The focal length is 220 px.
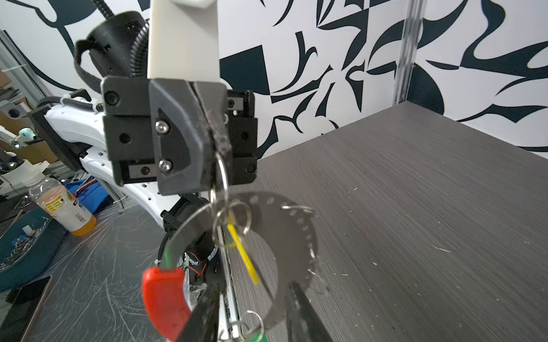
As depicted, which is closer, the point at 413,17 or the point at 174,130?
the point at 174,130

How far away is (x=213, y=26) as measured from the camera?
0.420ft

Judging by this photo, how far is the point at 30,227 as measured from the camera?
0.597m

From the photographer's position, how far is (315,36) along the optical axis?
62.8 centimetres

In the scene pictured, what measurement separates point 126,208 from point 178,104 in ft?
2.217

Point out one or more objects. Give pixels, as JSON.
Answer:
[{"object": "yellow key", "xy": [243, 255]}, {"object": "keyring", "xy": [296, 231]}, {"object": "red sleeve", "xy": [164, 302]}]

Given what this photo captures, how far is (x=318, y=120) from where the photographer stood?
0.784 metres

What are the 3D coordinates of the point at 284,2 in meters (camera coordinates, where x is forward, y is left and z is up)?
(0.553, -0.025, 0.406)

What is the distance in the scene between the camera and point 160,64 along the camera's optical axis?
0.119 metres

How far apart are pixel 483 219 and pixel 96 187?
1001 mm

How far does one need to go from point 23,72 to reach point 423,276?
2.848 feet

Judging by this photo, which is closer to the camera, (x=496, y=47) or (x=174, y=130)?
(x=174, y=130)

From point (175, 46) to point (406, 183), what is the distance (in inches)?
21.77

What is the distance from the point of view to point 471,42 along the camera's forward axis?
599 millimetres

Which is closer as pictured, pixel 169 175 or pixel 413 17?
pixel 169 175

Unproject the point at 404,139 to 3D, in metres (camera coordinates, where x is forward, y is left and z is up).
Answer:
(0.645, -0.362, 0.084)

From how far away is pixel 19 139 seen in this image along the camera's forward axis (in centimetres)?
76.3

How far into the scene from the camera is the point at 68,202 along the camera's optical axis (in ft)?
1.723
